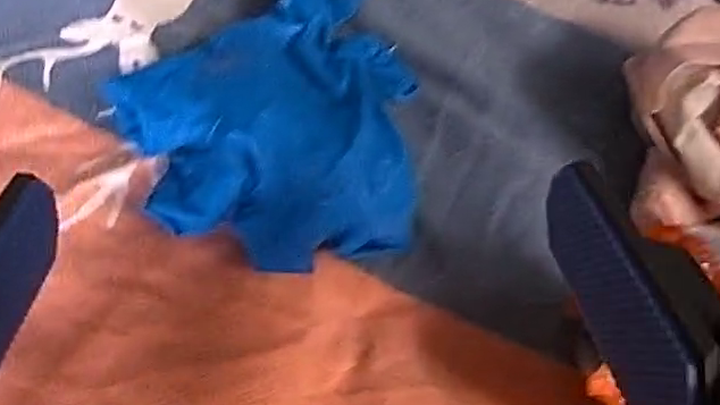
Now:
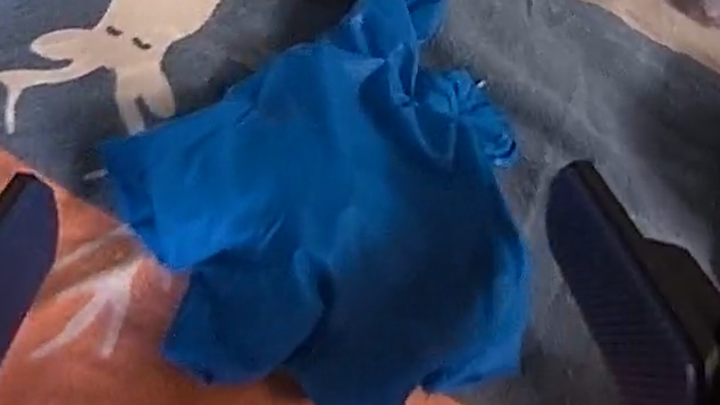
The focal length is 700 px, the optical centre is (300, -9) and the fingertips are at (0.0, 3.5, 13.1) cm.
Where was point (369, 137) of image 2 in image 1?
[290, 75]
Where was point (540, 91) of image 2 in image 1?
[440, 52]
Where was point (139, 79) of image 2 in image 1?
[135, 49]
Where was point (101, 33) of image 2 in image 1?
[109, 21]
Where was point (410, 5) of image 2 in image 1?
out of view
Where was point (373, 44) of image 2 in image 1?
[297, 17]
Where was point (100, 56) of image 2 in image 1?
[108, 36]
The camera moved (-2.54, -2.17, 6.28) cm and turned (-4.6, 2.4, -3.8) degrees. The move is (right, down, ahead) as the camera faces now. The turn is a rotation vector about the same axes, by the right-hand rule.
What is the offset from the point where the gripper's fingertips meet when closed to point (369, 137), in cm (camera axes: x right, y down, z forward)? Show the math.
Match in image 1: (290, 75)
Lens distortion: small
Corrected for the turn = (290, 75) rotated by (4.6, -2.4, 3.8) degrees = (257, 17)
Shift in y = 17 - 137 = -120 px
Pixels from centre = 17 - (-9) = 26 px
Depth = (focal length * move down - pixels from centre * move ahead) / shift = (700 * (-2.17) - 26 * 6.28) / (-120) = (-1519 - 163.28) / (-120) = -1682.28 / (-120) = 14.0 cm
Right of the camera = (x - centre x) * depth / focal length = (369 - 300) * 14.0 / 700 = 1.4 cm
Down from the camera = (y - centre y) * depth / focal length = (137 - (-9)) * 14.0 / 700 = 2.9 cm
From the fingertips = (right, down, depth) - fingertips = (1.4, 2.9, 14.0) - (0.0, 3.5, 13.1) = (1.4, -0.6, 0.9) cm
If I closed now, would that point be between the fingertips? maybe
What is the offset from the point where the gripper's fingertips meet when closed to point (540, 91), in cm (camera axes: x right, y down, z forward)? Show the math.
Match in image 1: (440, 52)
Lens distortion: small
Corrected for the turn = (440, 52) rotated by (4.6, -2.4, 3.8) degrees = (407, 4)
Shift in x = 407 - 540 = -133 px
Pixels from centre = 407 - 300 = 107 px
Depth = (focal length * move right - pixels from centre * move ahead) / shift = (700 * (-2.54) - 107 * 6.28) / (-133) = (-1778 - 671.96) / (-133) = -2449.96 / (-133) = 18.4 cm
Right of the camera ~ 6.6 cm
Down from the camera ~ 2.8 cm
From the fingertips = (right, down, depth) - fingertips = (6.6, 2.8, 18.4) - (0.0, 3.5, 13.1) = (6.6, -0.7, 5.3) cm
If I closed now, would that point be between the fingertips? no
